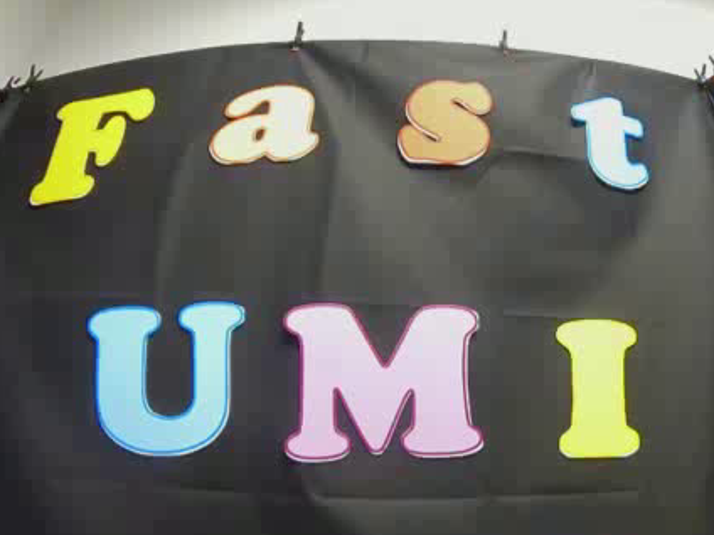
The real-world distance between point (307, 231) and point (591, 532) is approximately 875 mm.
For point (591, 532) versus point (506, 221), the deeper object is point (506, 221).
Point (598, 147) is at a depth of 1155 mm.
